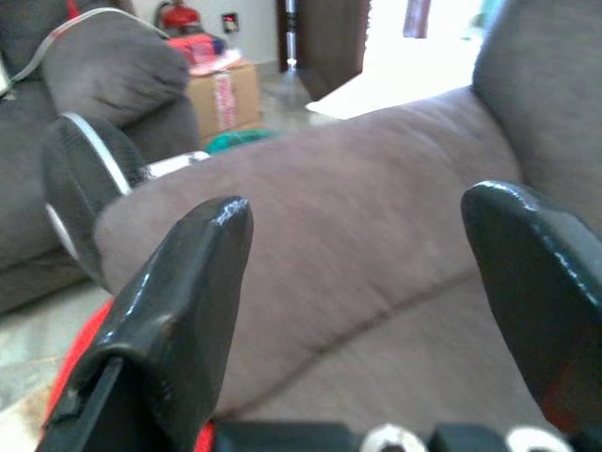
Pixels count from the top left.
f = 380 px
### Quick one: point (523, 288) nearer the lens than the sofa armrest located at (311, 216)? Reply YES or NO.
YES

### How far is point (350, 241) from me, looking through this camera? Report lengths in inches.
16.7 in

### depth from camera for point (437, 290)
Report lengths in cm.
48.2 cm

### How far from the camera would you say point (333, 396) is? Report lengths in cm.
38.6 cm

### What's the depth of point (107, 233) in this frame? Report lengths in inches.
16.4 in

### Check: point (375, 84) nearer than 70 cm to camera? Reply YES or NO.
NO

